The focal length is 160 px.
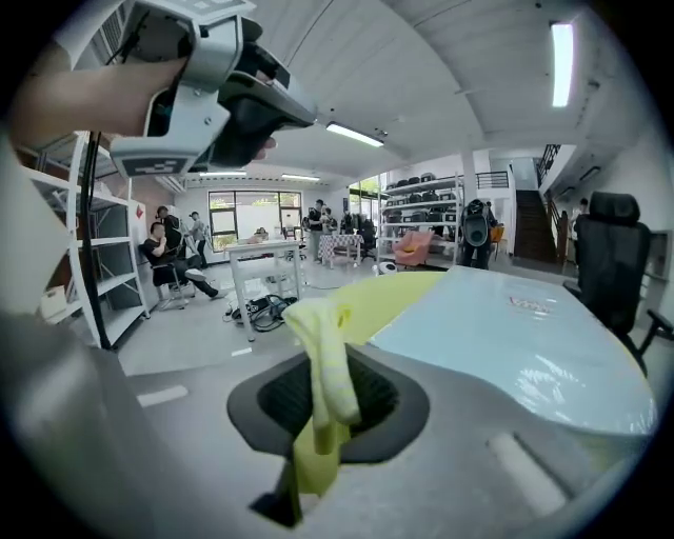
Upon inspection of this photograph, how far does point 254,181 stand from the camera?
15.890ft

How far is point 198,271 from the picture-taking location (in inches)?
66.42

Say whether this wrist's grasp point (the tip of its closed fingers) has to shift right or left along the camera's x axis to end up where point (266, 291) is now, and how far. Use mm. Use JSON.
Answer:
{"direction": "left", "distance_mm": 1018}

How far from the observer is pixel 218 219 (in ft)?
15.413

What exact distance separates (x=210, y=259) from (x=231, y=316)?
4301mm

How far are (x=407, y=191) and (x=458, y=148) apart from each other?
1.490 m

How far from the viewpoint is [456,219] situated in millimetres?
2388

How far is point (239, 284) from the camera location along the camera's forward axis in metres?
1.067

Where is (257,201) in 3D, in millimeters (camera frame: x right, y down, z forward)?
(-2679, -2292, 5181)

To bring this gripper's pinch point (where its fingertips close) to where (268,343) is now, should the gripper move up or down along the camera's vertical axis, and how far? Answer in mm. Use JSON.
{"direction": "down", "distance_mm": 577}

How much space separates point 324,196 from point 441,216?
443.5 cm

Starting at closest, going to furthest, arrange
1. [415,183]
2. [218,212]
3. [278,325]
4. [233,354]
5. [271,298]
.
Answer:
[233,354]
[278,325]
[271,298]
[415,183]
[218,212]

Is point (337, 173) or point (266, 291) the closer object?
point (266, 291)

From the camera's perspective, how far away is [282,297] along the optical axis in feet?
6.584

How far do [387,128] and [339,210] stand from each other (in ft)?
13.065

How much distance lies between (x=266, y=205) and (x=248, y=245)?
506.4 cm

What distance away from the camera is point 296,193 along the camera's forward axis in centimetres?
567.2

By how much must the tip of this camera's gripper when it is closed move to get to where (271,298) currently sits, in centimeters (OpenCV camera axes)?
(-70.5, 33.0, 166.1)

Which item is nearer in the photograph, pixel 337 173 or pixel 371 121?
pixel 371 121

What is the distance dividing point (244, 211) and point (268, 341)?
5.281 metres

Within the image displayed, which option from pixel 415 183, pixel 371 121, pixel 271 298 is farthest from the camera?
pixel 415 183

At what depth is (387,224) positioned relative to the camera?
3656 millimetres

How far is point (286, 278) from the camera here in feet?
9.645

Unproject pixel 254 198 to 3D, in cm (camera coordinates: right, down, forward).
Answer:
(-277.8, -239.3, 510.7)

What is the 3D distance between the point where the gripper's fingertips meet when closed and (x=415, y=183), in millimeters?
3891

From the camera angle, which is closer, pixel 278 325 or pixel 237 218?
pixel 278 325

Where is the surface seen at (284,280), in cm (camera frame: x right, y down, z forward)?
(-86.5, 27.3, 282.4)
